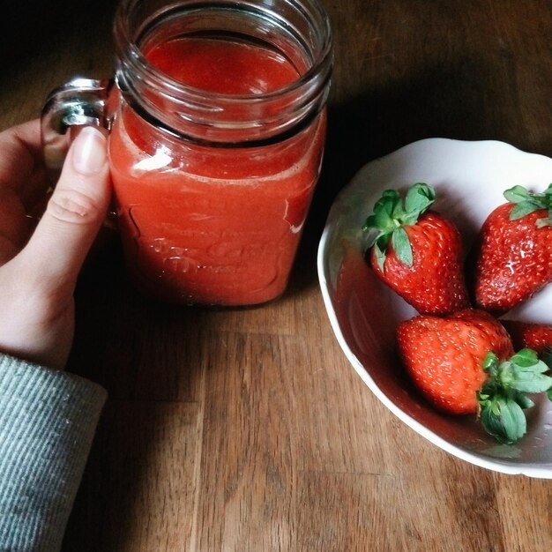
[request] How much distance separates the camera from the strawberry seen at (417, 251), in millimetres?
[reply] 414 millimetres from the camera.
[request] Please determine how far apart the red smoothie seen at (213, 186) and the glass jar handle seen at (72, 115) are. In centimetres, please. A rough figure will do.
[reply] The distance is about 6 centimetres.
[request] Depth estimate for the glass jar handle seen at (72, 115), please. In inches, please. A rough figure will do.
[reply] Roughly 15 inches.
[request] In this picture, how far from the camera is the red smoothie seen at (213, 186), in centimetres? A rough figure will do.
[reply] Close to 37 centimetres.
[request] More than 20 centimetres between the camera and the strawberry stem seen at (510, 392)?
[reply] Yes
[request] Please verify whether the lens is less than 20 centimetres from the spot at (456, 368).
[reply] No
